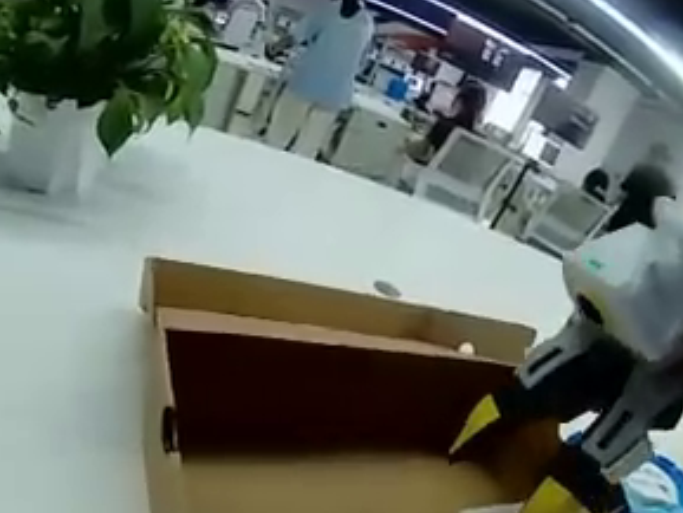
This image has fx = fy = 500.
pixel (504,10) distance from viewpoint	518.4 cm.
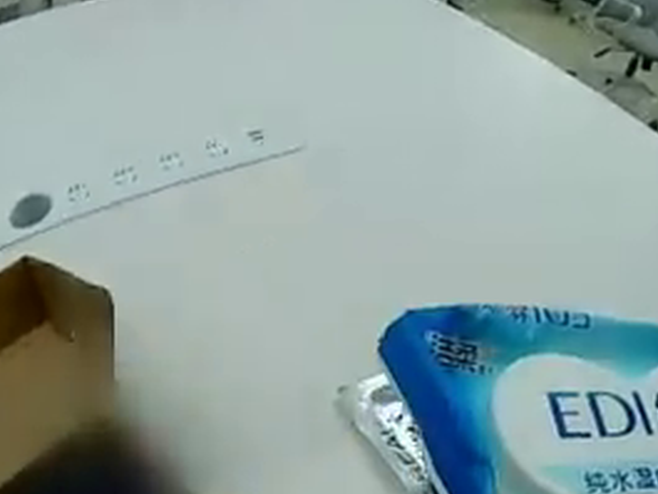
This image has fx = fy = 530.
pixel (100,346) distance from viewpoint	18.4 cm.
